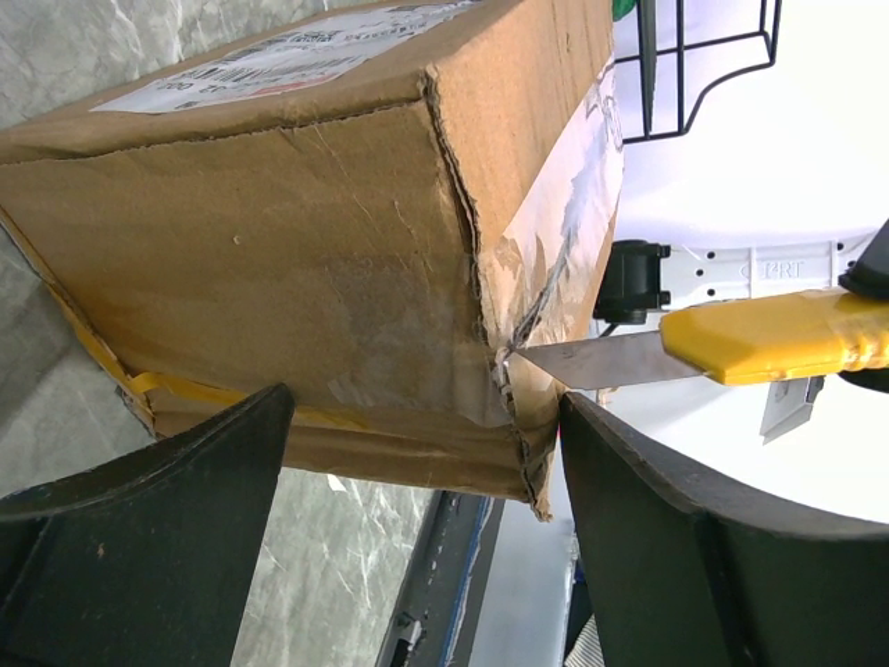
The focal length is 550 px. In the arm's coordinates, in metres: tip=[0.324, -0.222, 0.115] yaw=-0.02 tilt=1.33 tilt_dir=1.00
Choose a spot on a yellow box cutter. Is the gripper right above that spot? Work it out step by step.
Yellow box cutter: at (820, 332)
Spot straight below the gripper: (421, 401)
Error right in the image ≈ -0.015 m, ignoring height (the point only appears right of the landing spot because of the viewpoint)
Error up in the image ≈ 0.015 m
Image right, in the arm's axes = (cos(yaw), sin(yaw)) = (cos(-0.02), sin(-0.02)) = (1.000, -0.020)
Image up, in the arm's axes = (-sin(yaw), cos(yaw)) = (0.020, 1.000)
Move = error right * image right + error up * image up = -0.015 * (1.000, -0.020) + 0.015 * (0.020, 1.000) = (-0.015, 0.015) m
Goal = tip + move = (0.324, -0.222) + (-0.015, 0.015) = (0.309, -0.207) m
Length of the move = sqrt((-0.015)^2 + 0.015^2) = 0.021 m
Lined up (within 0.02 m)? 0.021 >= 0.02, so no
